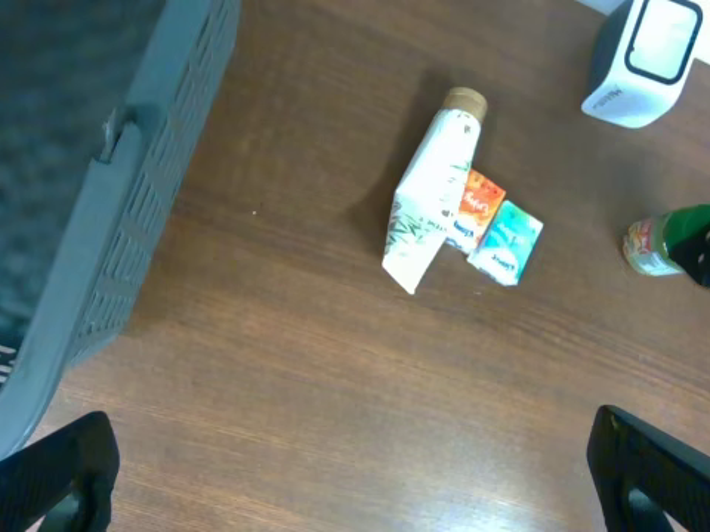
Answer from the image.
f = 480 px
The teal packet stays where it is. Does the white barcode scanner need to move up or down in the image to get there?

Down

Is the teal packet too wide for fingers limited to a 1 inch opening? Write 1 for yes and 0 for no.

1

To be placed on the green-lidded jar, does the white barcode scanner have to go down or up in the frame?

Down

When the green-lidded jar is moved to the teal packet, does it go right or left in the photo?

Left

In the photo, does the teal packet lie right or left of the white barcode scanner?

Left

